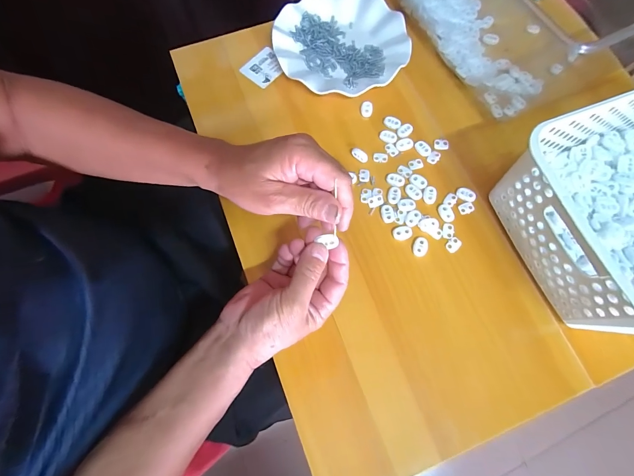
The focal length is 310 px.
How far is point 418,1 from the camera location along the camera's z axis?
0.434 m

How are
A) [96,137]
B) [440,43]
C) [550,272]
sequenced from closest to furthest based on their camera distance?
[96,137], [550,272], [440,43]

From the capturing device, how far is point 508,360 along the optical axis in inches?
12.97

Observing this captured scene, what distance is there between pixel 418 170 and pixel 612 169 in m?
0.201

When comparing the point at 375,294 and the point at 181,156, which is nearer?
the point at 181,156

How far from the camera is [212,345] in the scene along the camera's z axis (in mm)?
273

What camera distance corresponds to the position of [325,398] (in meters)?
0.347

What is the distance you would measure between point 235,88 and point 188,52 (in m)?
0.132

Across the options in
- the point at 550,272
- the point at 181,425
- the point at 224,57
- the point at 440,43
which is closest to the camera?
the point at 181,425

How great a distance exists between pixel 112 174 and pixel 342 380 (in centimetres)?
33.1

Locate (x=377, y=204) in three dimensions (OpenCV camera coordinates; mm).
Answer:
(74, -41, 381)

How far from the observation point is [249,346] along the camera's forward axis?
0.853ft

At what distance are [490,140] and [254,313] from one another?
1.219 feet

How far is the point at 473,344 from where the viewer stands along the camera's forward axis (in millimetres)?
335

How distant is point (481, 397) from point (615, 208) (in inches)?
9.39

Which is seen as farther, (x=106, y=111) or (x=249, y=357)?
(x=106, y=111)

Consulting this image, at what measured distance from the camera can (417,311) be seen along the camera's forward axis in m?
0.345

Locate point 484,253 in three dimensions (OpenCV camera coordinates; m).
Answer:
(0.198, 0.019, 0.368)

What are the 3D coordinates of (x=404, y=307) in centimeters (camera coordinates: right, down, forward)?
(9.8, 7.8, 34.8)

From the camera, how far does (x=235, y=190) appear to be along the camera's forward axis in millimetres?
264

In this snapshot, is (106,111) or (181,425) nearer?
(181,425)

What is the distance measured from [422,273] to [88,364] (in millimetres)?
330

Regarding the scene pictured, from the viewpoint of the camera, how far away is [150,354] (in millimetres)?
339
